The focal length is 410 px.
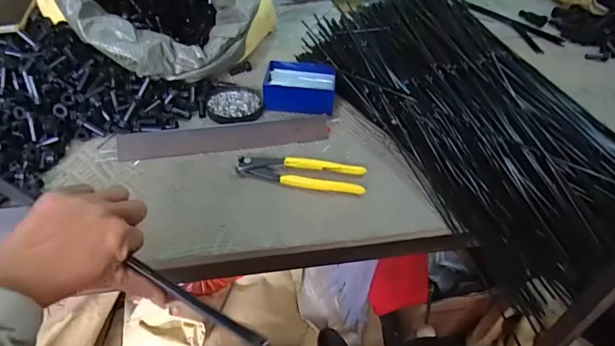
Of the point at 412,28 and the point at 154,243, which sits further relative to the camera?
the point at 412,28

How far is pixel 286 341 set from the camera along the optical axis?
1.087 m

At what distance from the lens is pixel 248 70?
73.2cm

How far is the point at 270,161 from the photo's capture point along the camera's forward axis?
546mm

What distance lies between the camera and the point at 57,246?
11.07 inches

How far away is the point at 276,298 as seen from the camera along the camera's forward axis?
1136 mm

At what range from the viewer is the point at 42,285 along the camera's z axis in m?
0.270

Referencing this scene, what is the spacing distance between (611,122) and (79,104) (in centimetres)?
83.6

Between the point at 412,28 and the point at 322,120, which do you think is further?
the point at 412,28

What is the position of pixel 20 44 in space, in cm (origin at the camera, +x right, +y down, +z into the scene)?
(-43.0, -19.2, 61.0)

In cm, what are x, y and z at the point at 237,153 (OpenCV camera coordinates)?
(-9.5, -2.7, 55.7)

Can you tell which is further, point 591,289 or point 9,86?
point 591,289

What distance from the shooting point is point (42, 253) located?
27.6 cm

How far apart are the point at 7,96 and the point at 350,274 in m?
0.668

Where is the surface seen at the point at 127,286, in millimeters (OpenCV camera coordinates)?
(-143, 90, 323)

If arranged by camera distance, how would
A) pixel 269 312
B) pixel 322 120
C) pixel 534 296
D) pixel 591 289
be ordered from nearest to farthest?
pixel 322 120 → pixel 591 289 → pixel 534 296 → pixel 269 312

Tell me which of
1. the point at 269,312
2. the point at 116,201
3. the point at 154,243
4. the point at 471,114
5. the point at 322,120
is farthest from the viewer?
the point at 269,312

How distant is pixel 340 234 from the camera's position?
47.3 cm

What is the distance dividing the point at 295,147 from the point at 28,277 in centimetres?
37.0

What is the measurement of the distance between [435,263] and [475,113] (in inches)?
28.18

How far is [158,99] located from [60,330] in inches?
20.39

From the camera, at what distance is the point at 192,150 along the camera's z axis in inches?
22.15

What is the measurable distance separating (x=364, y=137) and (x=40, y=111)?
451mm
